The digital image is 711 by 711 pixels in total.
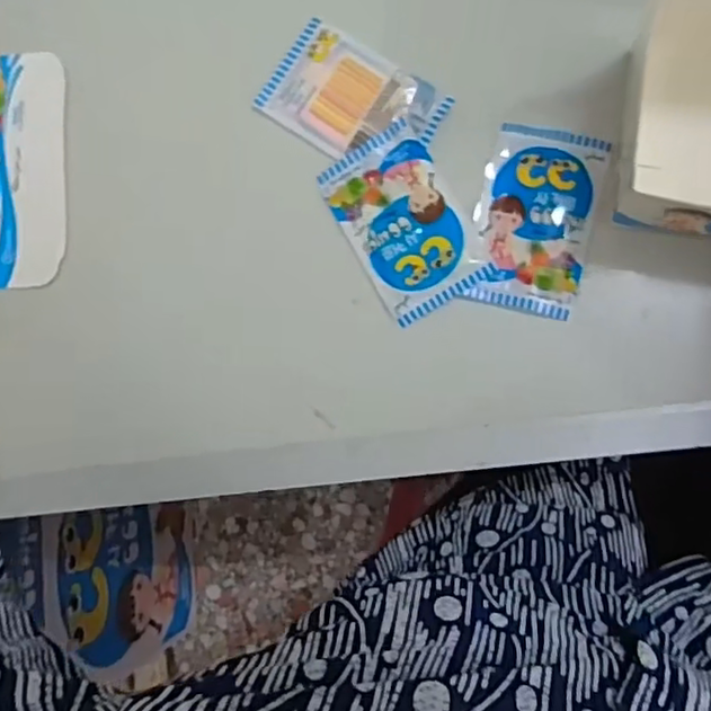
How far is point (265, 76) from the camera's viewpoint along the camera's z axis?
0.449 m

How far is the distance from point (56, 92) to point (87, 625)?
1.913ft

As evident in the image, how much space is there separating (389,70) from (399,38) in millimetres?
21

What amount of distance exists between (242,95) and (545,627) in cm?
35.2

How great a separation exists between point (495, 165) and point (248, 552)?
0.815 m

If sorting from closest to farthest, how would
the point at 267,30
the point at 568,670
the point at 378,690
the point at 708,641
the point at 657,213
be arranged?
the point at 378,690 < the point at 568,670 < the point at 657,213 < the point at 708,641 < the point at 267,30

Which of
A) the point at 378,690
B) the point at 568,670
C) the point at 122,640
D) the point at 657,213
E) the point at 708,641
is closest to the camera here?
the point at 378,690

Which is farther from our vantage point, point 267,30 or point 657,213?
point 267,30

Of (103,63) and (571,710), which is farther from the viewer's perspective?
(103,63)

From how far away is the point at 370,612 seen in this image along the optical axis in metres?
0.336

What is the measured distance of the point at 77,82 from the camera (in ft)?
1.517

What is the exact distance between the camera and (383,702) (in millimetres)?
265

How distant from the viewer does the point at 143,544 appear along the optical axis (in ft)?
3.098

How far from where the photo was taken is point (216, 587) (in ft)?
3.551

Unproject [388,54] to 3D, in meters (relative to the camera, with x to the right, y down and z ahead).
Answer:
(0.020, -0.178, 0.431)

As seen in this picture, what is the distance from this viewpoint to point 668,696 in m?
0.298

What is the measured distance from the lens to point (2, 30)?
47.9cm

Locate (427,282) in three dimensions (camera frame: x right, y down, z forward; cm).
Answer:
(4.2, -4.2, 40.9)

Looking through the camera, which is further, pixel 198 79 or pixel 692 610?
pixel 198 79

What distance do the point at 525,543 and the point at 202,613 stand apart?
76.7 cm

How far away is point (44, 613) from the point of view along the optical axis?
2.416ft

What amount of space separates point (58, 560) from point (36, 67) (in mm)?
507

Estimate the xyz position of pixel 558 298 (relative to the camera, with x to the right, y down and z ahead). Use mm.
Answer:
(115, -32, 397)
